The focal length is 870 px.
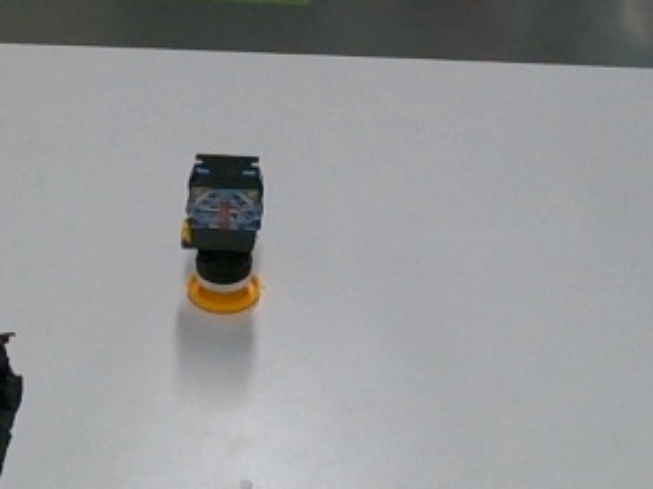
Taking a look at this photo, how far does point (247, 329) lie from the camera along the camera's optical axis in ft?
1.394

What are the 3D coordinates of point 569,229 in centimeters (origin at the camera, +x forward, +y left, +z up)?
(52.3, -14.4, 1.0)

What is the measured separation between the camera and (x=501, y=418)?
386mm

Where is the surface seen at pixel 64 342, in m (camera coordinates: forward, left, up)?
(0.407, 0.124, -0.046)

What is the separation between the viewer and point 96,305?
0.432 meters

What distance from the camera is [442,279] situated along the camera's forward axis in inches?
18.57

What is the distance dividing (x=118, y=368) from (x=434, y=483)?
148 millimetres

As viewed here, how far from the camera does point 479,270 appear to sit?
0.481 meters

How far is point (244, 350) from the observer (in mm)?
411

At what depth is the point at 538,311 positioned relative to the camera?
455 millimetres

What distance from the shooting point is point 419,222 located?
0.517 m

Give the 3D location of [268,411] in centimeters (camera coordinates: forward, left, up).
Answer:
(37.9, 2.5, -7.2)

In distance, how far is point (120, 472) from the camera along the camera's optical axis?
0.344 meters

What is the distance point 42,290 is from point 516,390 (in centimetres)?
23.8

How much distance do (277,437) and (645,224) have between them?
11.29 inches
